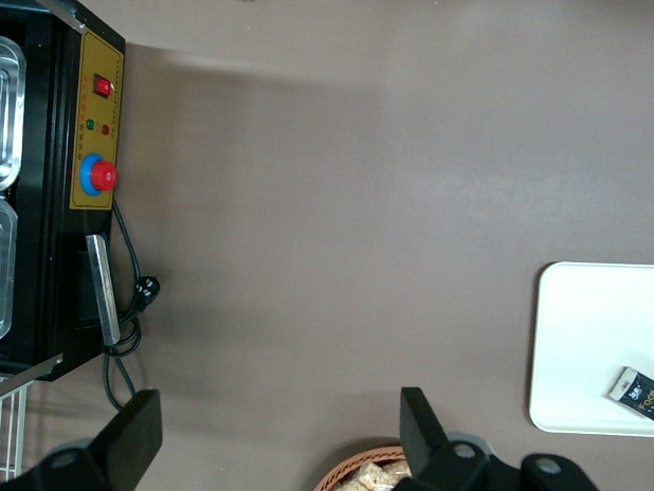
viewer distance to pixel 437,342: 59 centimeters.
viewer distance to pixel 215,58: 57 centimeters.
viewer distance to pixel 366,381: 59 centimeters.
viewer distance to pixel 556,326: 58 centimeters.
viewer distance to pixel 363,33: 56 centimeters.
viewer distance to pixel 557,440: 60 centimeters.
